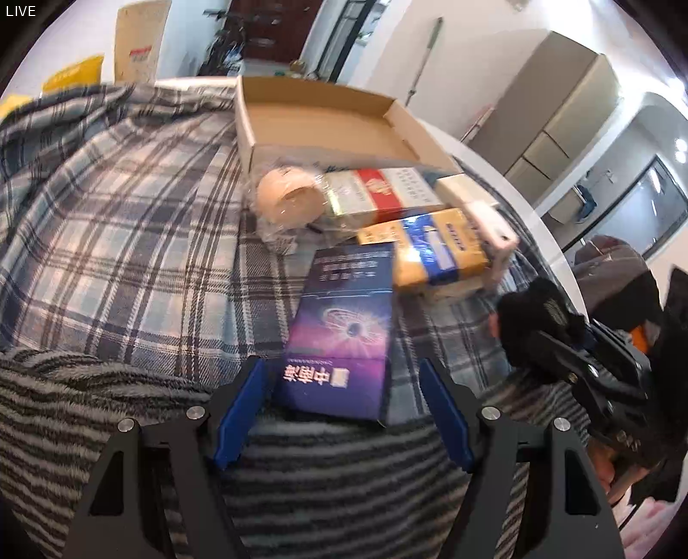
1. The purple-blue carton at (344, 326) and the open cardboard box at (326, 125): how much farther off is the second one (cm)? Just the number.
16.1
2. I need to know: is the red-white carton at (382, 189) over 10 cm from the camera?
yes
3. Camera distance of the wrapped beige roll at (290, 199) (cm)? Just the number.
13.6
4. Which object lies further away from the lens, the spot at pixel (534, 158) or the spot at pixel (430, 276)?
spot at pixel (534, 158)
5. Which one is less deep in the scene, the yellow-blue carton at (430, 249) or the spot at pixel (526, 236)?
yellow-blue carton at (430, 249)
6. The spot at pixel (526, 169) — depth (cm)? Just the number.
128.7
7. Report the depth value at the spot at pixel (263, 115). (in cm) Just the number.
25.0
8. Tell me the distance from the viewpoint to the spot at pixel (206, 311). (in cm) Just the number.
12.7
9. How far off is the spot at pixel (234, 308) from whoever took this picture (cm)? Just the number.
13.8
